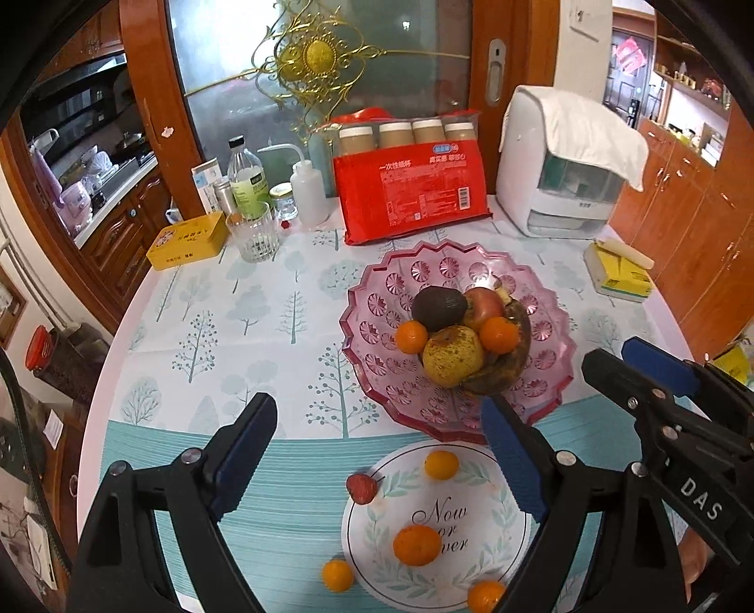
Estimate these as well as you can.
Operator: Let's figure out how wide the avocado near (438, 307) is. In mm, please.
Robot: 67
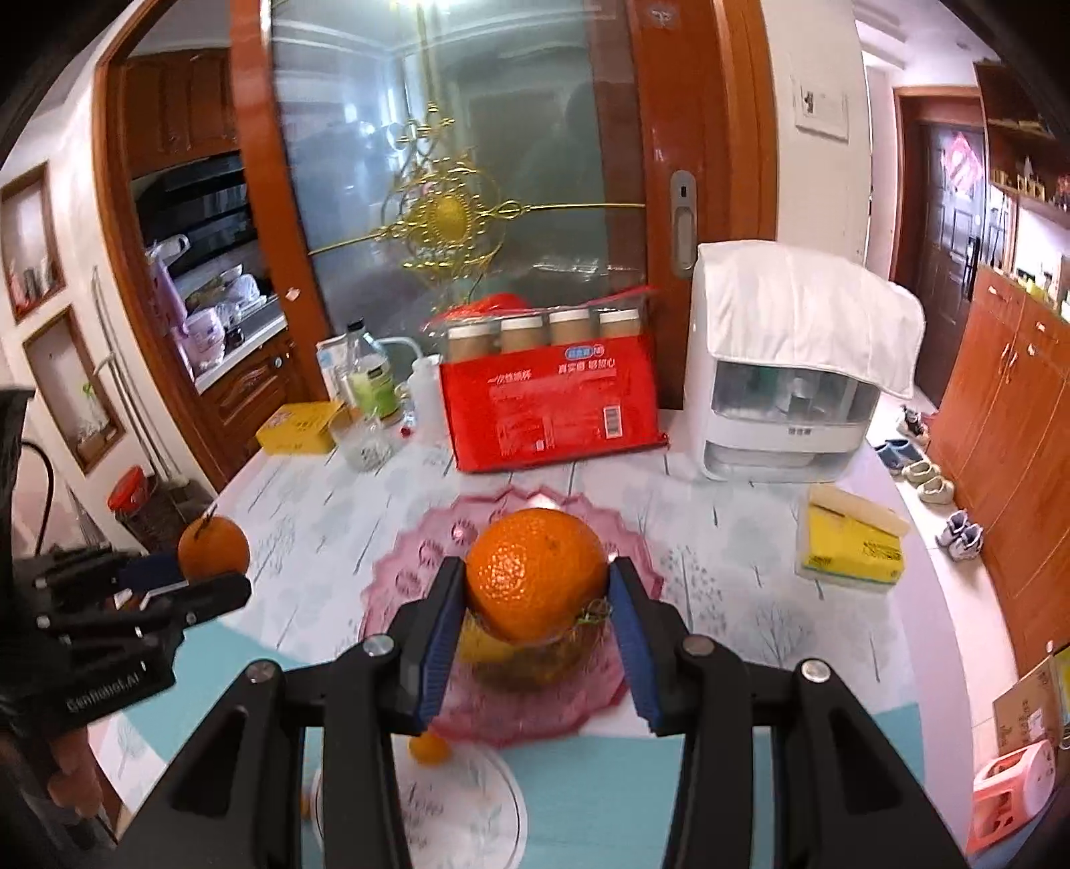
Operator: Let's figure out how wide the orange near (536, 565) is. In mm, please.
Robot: 40
